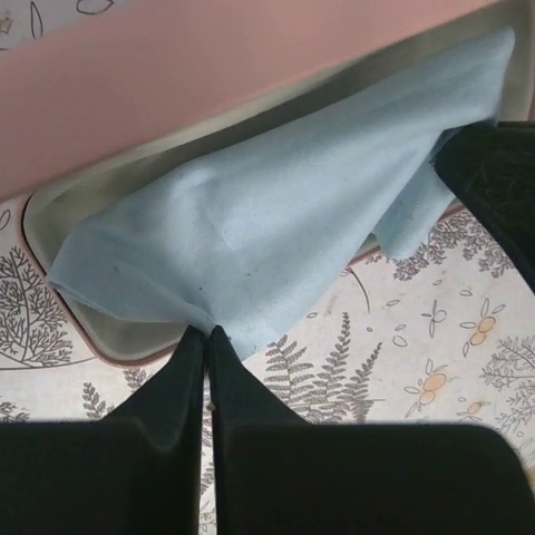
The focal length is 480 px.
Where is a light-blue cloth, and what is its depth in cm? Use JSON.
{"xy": [221, 250], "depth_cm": 14.1}
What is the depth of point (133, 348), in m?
0.165
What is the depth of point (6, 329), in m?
0.152
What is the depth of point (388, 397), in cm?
22.8
